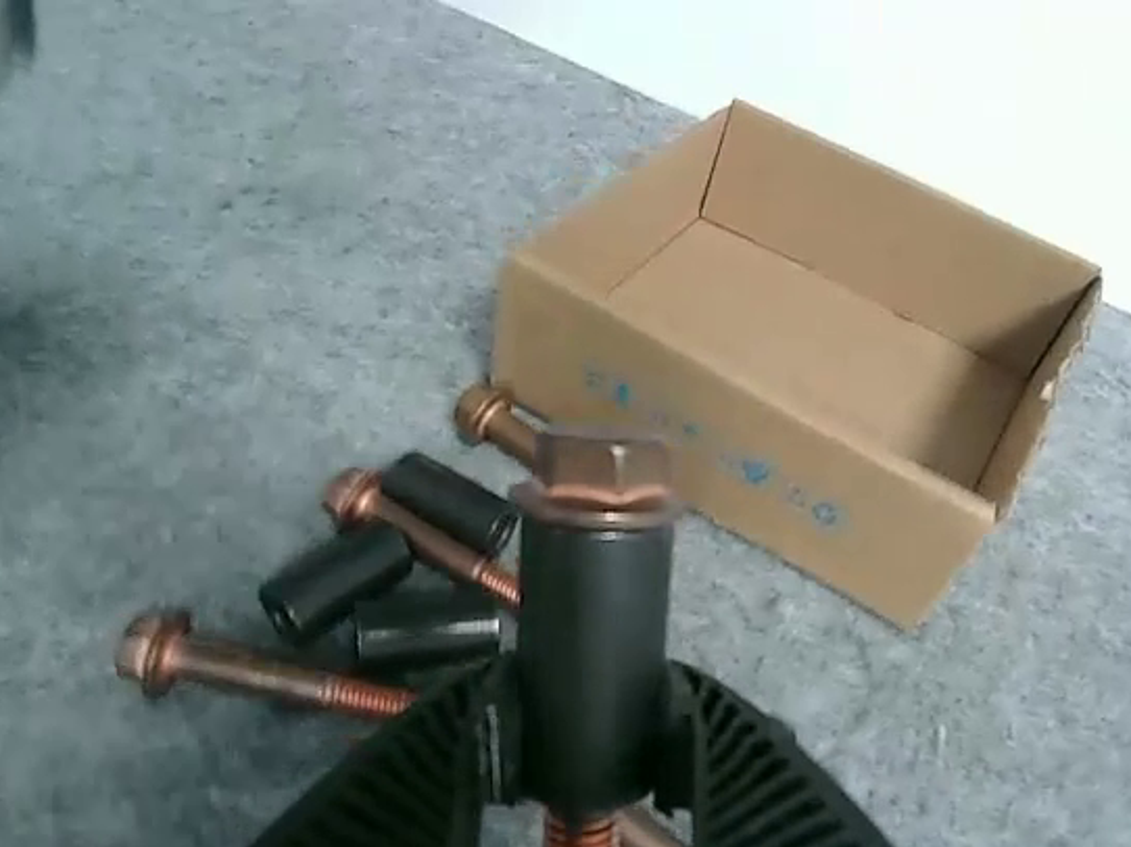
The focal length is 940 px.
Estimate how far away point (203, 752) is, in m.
0.209
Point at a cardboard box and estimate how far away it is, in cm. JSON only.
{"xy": [850, 345], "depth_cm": 35.1}
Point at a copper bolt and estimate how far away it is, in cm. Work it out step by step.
Position in the image: (483, 416)
Endpoints: (490, 442), (510, 396)
Apparent size = sqrt((510 - 490)^2 + (442 - 396)^2) = 50 px
Actual size: about 1.6 cm
Distance from the camera = focal length * actual size / apparent size = 940 * 1.6 / 50 = 30.1 cm
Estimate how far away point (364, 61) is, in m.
0.423
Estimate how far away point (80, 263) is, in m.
0.300
